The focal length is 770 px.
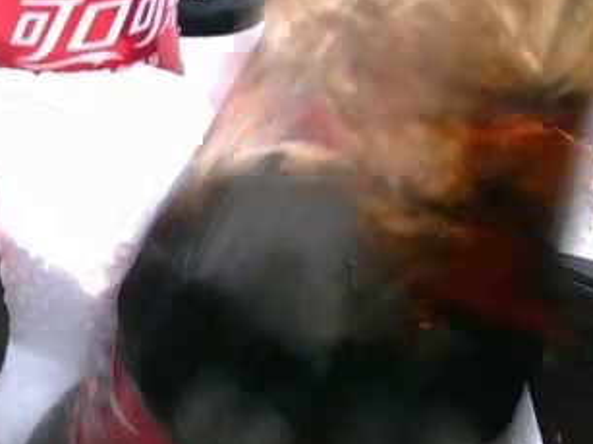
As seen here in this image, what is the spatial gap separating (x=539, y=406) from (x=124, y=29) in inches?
4.59

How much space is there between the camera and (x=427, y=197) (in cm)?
7.9

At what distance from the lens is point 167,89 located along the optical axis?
168 millimetres

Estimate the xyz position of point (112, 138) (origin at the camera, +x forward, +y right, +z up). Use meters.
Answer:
(0.156, -0.038, 0.018)

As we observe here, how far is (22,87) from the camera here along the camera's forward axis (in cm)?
16.0

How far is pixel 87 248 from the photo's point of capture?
13.3 centimetres

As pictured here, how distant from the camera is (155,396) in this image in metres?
0.08

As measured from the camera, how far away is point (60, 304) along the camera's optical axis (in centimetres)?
12.9

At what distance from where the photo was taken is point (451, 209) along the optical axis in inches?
3.14

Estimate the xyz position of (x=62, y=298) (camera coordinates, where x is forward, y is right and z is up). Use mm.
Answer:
(129, -41, -13)

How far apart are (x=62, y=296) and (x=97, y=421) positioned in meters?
0.05

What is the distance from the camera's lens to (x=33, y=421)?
121 millimetres

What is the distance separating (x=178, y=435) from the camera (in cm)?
8.1

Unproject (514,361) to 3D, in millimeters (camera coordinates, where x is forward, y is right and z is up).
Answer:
(91, 24, -16)
